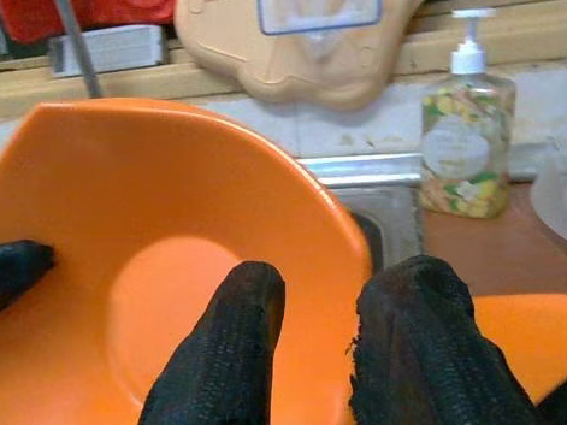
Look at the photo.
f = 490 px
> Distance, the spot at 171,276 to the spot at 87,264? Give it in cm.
approx. 4.7 cm
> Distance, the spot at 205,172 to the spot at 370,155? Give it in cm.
approx. 39.6 cm
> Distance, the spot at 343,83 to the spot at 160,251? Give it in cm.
approx. 36.3 cm
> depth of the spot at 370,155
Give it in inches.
approx. 22.9 in
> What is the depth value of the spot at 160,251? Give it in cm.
approx. 25.1 cm
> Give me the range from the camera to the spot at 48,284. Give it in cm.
approx. 25.0 cm
